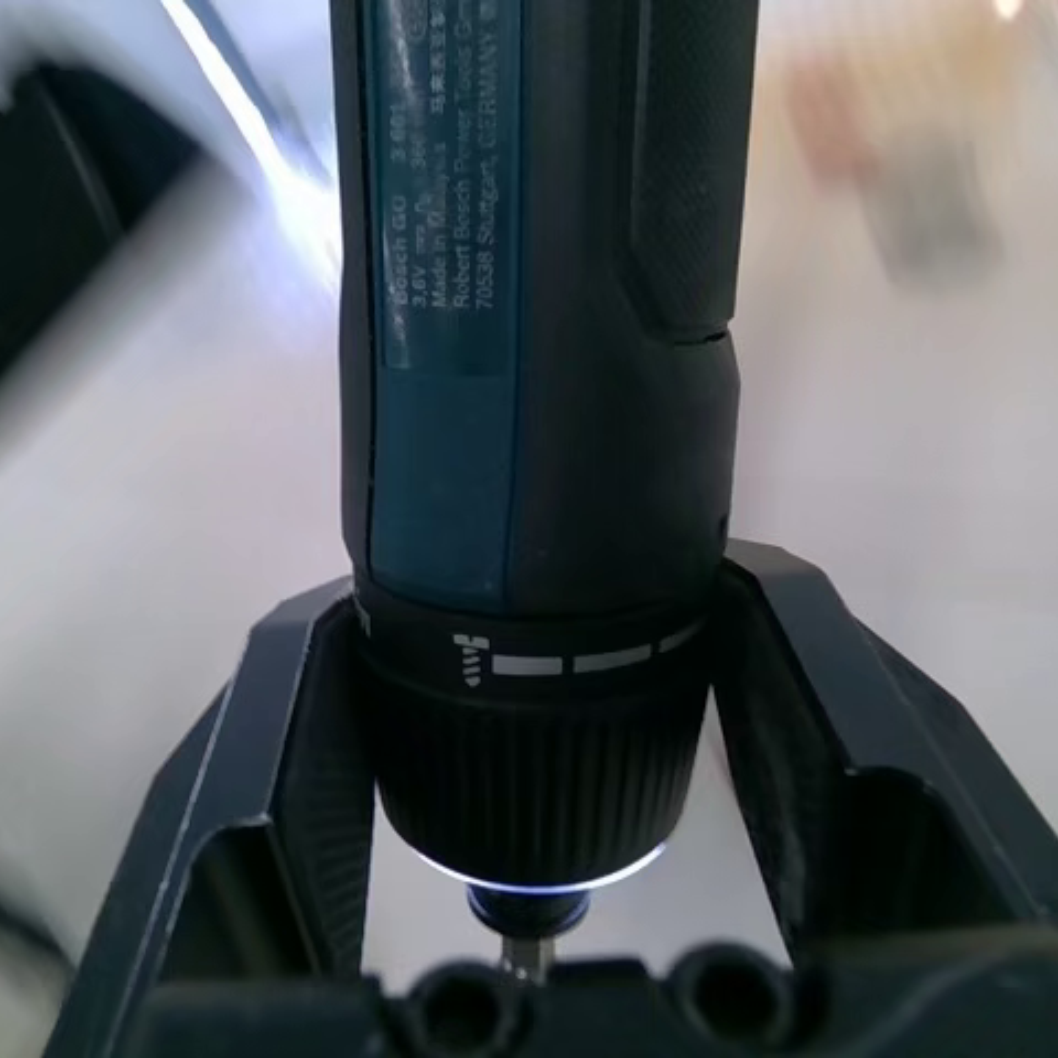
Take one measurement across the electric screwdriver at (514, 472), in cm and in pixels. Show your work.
Real size ≈ 3.5 cm
Endpoints: (344, 472), (730, 472)
Size in pixels = 730 − 344 = 386 px
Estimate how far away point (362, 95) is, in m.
0.066
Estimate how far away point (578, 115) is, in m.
0.062
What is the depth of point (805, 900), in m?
0.066
